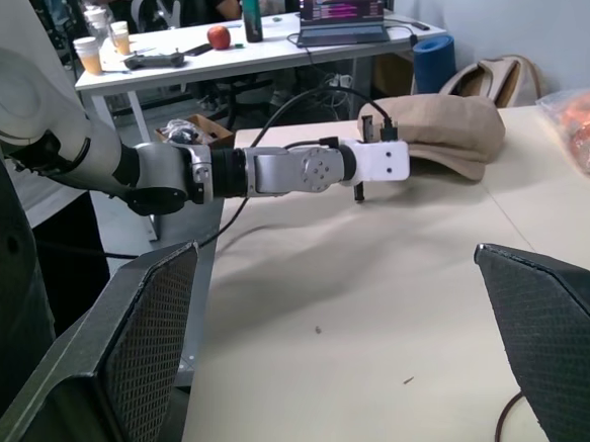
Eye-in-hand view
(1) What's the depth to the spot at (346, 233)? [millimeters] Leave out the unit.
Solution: 523
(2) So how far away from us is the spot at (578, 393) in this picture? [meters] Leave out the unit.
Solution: 0.07
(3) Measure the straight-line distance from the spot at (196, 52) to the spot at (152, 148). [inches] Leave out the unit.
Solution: 41
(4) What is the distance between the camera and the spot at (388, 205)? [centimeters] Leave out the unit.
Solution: 56
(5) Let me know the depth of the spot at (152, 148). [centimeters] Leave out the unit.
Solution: 40
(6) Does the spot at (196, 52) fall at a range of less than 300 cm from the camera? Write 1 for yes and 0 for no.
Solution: 1
